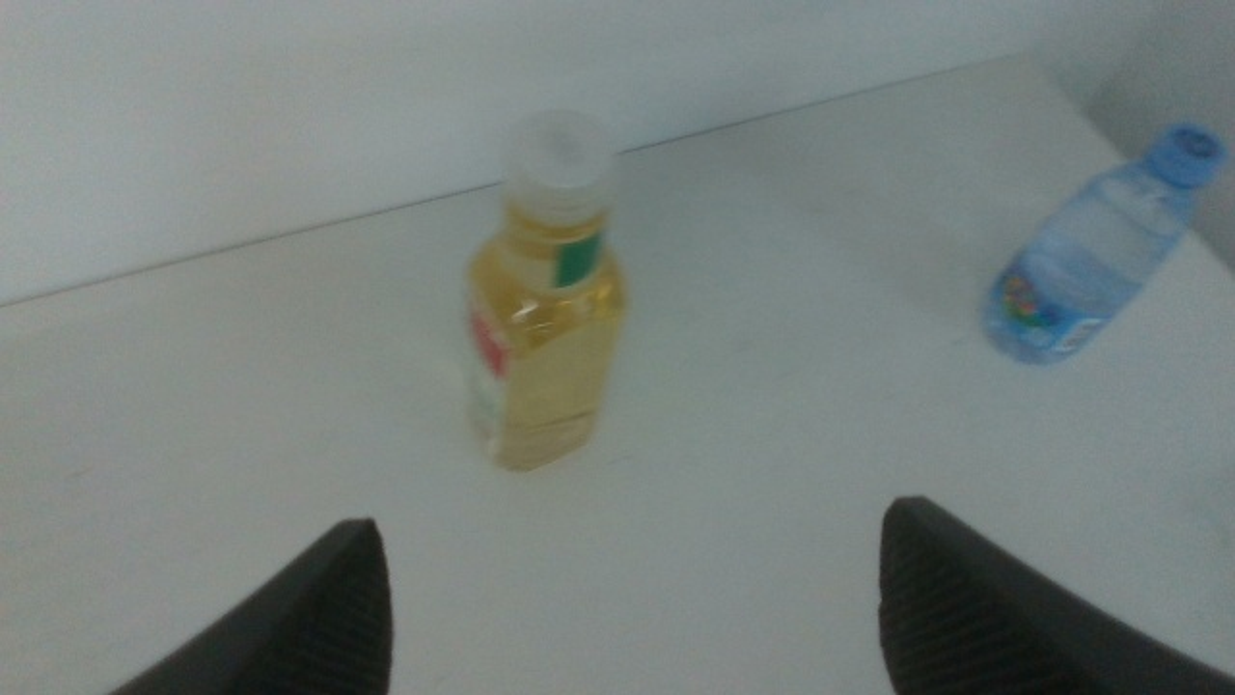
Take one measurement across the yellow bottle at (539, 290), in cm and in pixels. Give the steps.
Actual size ≈ 6.7 cm
Opposite edges: (469, 290), (626, 290)
Apparent size = 626 - 469 = 157 px
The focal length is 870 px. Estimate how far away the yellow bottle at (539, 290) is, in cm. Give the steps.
Distance from the camera = focal length * actual size / apparent size = 870 * 6.7 / 157 = 37.1 cm
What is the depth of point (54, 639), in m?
0.394
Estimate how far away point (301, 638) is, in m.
0.089
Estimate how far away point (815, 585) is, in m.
0.448
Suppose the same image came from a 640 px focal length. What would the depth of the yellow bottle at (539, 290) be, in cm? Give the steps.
Distance from the camera = focal length * actual size / apparent size = 640 * 6.7 / 157 = 27.3 cm
